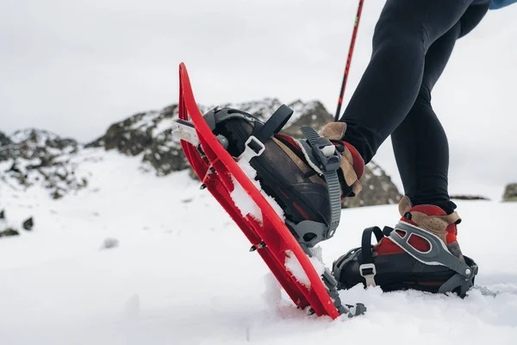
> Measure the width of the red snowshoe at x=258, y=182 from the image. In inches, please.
8.5 inches or so.
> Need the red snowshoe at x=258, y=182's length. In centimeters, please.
Somewhere around 52.8 centimeters.
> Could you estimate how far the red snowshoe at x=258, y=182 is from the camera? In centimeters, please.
The red snowshoe at x=258, y=182 sits about 92.4 centimeters away.
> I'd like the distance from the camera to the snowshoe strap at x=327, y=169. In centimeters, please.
Somewhere near 92.8 centimeters.
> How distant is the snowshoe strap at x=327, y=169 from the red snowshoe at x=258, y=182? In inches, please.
About 4.8 inches.
